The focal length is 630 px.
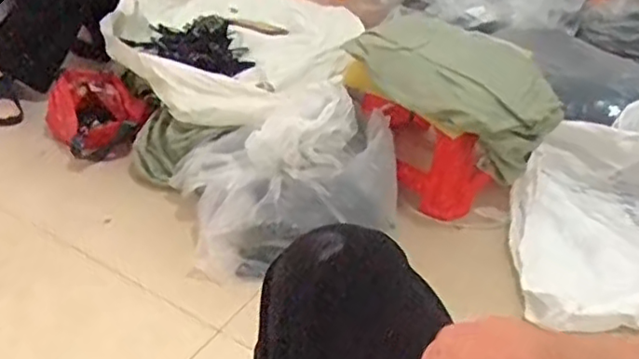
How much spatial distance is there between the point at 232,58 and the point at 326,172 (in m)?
0.51

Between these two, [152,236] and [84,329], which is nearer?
[84,329]

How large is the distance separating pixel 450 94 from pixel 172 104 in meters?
0.56

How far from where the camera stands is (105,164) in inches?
52.86

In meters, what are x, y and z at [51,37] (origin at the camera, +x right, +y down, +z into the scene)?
(-0.672, -0.356, 1.578)

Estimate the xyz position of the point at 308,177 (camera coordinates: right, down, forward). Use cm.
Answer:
(-1.9, -0.4, 114.3)

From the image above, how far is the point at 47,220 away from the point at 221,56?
54.8cm

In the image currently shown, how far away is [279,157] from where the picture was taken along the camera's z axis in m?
1.14

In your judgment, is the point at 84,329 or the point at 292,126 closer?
the point at 84,329

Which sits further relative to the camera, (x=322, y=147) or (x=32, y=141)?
(x=32, y=141)

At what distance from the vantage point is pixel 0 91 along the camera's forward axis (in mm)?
1485

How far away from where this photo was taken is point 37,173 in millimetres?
1319

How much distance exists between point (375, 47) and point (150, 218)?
537 mm

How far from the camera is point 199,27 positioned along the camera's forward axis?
4.986ft

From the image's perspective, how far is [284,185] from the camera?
1.15m

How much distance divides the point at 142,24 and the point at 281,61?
0.42 m

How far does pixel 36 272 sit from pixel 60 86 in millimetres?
505

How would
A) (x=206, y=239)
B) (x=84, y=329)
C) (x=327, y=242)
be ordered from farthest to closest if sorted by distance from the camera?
(x=206, y=239)
(x=84, y=329)
(x=327, y=242)

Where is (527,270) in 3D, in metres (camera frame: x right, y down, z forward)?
(0.391, 0.170, 1.180)

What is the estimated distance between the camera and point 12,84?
151.4 centimetres

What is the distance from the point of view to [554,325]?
1.06 m

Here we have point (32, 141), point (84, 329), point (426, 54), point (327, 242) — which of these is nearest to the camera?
point (327, 242)

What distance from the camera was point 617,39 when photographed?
5.746ft
